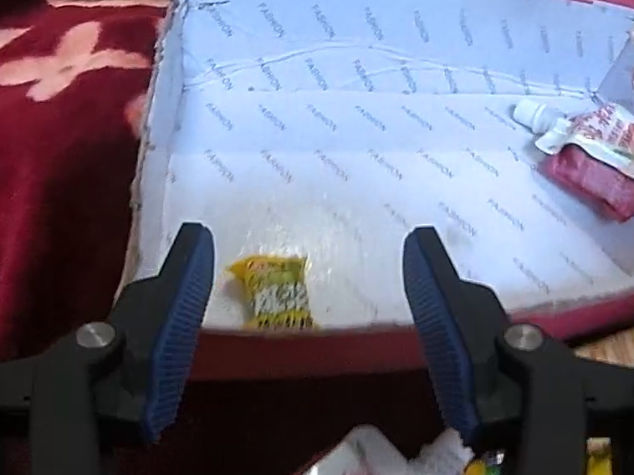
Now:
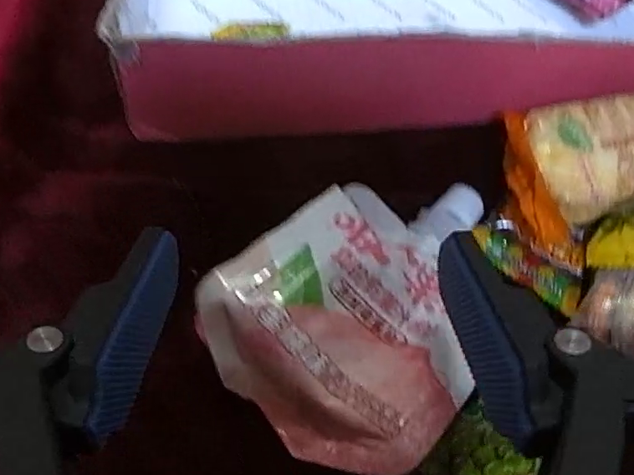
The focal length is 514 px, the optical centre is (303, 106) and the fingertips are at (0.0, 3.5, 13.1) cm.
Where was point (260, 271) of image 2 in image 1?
out of view
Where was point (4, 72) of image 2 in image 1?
[17, 293]
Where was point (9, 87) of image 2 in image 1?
[23, 309]
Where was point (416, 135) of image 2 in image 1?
[428, 373]
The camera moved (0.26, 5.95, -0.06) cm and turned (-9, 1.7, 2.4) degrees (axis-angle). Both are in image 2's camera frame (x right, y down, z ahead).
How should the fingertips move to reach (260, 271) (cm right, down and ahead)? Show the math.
In image 1: out of view, so can't triangulate
Estimated depth ≈ 12.4 cm
Right of the camera ≈ -1.1 cm
Down from the camera ≈ 4.2 cm
From the fingertips = (right, down, depth) − fingertips = (-1.1, 4.2, 12.4) − (0.0, 3.5, 13.1) = (-1.1, 0.7, -0.7) cm
Is that point where the fingertips would close? yes
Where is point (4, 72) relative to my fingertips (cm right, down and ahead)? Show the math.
In image 1: (17, 293)
Lens distortion: too large to triangulate
Estimated depth ≈ 16.2 cm
Right of the camera ≈ -10.7 cm
Down from the camera ≈ -1.2 cm
From the fingertips = (right, down, depth) − fingertips = (-10.7, -1.2, 16.2) − (0.0, 3.5, 13.1) = (-10.7, -4.7, 3.1) cm
Is that point where the fingertips would close? no
